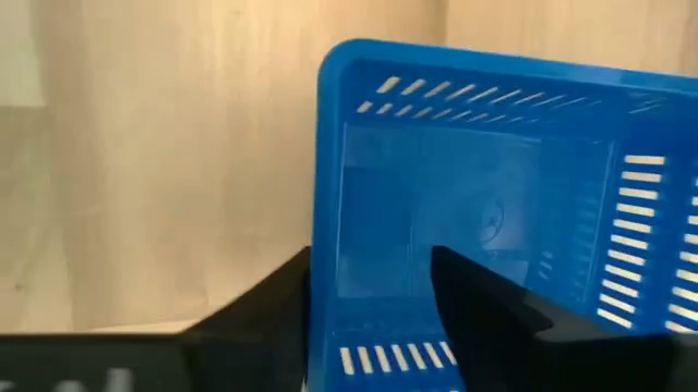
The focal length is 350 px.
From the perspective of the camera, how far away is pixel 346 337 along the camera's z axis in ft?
0.433

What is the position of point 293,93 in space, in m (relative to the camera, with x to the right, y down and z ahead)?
(-0.019, -0.038, 0.128)

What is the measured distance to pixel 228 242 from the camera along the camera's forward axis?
0.431 feet

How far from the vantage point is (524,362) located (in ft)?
0.204

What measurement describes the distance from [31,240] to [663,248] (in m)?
0.224

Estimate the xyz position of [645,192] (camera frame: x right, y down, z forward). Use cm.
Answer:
(12.5, -0.3, 14.7)

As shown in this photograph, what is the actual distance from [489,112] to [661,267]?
91 millimetres

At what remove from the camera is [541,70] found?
0.237 ft

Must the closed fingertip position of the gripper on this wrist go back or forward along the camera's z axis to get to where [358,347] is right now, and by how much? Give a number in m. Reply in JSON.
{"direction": "forward", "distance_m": 0.021}

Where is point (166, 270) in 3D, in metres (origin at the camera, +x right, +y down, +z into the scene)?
(-0.066, 0.026, 0.128)

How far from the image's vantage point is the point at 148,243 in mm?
126

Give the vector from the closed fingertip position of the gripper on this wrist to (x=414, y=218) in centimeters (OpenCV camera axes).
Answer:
(1.6, -1.1, 2.6)

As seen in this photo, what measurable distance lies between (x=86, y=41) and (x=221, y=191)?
0.063 m

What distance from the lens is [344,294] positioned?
134 mm

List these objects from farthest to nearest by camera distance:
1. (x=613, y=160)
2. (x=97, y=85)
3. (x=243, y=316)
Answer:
(x=613, y=160) → (x=97, y=85) → (x=243, y=316)

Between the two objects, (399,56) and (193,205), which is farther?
(193,205)

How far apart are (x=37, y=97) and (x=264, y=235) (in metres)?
0.085

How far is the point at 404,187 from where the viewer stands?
13.2 cm

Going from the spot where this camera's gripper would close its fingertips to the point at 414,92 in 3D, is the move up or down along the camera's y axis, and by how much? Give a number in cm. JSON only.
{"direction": "up", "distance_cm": 4.6}

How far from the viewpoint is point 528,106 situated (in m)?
0.099

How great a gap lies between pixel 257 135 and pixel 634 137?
0.142m

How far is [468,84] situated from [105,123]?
114mm

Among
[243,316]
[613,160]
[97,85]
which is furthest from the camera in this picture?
[613,160]

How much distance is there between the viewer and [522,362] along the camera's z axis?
6.3 cm

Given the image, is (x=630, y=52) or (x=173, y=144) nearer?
(x=173, y=144)

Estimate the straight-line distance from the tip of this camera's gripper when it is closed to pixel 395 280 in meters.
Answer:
0.032

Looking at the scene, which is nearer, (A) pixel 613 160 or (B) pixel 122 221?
(B) pixel 122 221
